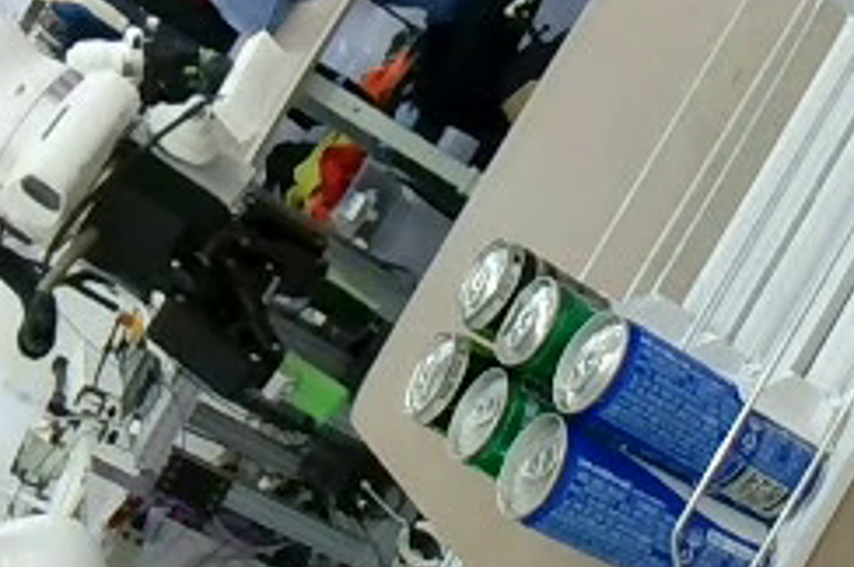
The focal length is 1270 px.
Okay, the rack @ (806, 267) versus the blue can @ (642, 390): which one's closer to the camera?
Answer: The blue can
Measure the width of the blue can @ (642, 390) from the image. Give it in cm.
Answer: 5.2 centimeters
